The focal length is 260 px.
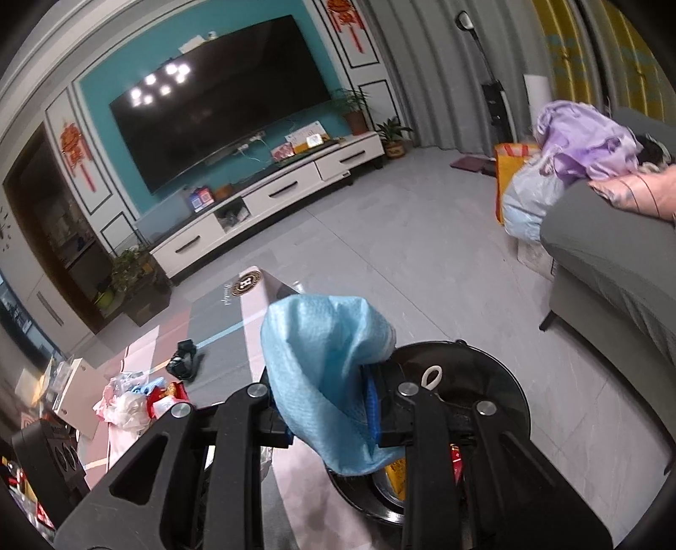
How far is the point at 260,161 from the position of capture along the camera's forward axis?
1.922 meters

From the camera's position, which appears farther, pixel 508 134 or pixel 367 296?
pixel 508 134

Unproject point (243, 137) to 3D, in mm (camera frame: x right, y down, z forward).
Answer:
(-724, -1082, 1762)

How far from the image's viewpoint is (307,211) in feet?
6.270

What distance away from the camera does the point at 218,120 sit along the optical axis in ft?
5.309

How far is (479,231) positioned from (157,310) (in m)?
2.128

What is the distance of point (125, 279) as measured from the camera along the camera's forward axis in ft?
5.451

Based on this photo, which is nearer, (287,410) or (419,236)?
(287,410)

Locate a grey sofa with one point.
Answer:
(613, 262)

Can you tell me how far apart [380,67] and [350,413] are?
272.8 centimetres

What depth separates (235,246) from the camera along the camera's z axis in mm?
1927

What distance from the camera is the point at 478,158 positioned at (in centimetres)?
165.4

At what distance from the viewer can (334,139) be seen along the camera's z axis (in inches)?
77.40

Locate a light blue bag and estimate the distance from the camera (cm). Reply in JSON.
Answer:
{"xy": [325, 360], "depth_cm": 8.3}

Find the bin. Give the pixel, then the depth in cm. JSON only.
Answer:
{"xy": [499, 377], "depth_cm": 23.4}

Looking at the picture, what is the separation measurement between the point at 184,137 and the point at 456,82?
2.146 meters

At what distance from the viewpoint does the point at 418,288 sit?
94.5cm

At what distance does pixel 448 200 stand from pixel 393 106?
1.426 meters

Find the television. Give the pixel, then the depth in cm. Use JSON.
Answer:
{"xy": [220, 110], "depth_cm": 158.5}

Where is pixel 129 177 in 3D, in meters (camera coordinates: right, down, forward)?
(-1.693, -0.794, 1.531)

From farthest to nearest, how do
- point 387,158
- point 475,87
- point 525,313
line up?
point 387,158
point 475,87
point 525,313
